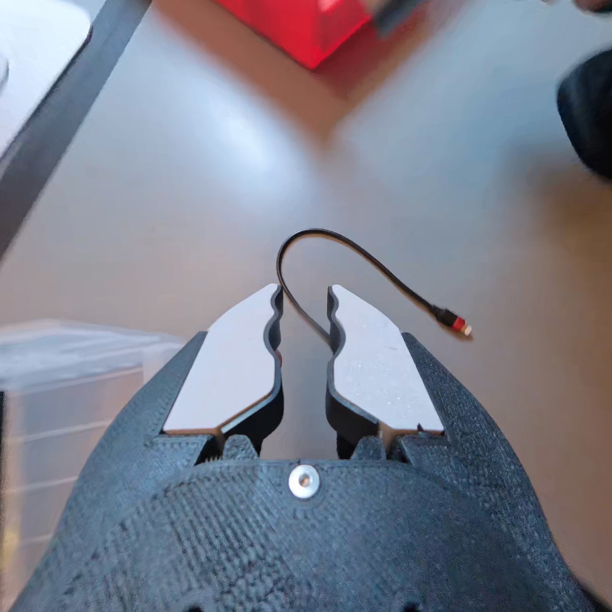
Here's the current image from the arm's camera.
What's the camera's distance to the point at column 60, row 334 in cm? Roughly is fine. The point at column 60, row 334 is at a depth of 21cm.
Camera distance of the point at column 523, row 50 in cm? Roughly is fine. The camera depth at the point at column 523, row 50 is 24cm.
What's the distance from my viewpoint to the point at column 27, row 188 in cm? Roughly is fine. Relative to the camera, the point at column 27, row 188 sits at a depth of 23cm.
